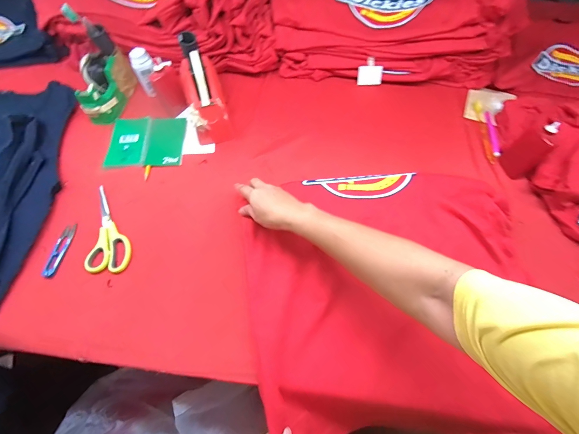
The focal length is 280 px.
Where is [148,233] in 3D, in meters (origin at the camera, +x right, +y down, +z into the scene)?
(-0.257, 0.030, 0.510)

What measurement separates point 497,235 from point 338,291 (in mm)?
286

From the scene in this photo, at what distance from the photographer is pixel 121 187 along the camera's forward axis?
0.550 meters

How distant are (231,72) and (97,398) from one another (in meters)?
0.767

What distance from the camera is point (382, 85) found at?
0.705 m

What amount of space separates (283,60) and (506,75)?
54.2 centimetres

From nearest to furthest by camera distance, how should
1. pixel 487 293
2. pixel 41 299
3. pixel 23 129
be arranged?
1. pixel 487 293
2. pixel 41 299
3. pixel 23 129

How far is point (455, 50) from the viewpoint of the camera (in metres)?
0.648

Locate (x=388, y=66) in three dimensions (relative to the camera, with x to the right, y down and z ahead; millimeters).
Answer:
(243, -370, 689)

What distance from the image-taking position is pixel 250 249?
0.486 m

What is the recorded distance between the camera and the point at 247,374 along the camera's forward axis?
40.0 centimetres

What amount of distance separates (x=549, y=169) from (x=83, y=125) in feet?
3.152

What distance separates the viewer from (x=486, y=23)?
588 millimetres

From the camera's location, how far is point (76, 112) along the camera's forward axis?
0.659 meters

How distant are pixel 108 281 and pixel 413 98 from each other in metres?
0.755

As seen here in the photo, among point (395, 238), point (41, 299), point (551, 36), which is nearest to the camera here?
point (395, 238)

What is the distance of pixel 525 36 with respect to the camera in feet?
2.900

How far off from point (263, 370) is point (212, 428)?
197 mm

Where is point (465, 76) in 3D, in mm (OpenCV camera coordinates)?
(429, -342, 682)

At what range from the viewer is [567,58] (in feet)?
2.430

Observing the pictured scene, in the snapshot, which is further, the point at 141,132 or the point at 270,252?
the point at 141,132

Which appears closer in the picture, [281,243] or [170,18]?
[281,243]

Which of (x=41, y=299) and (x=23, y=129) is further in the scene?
(x=23, y=129)
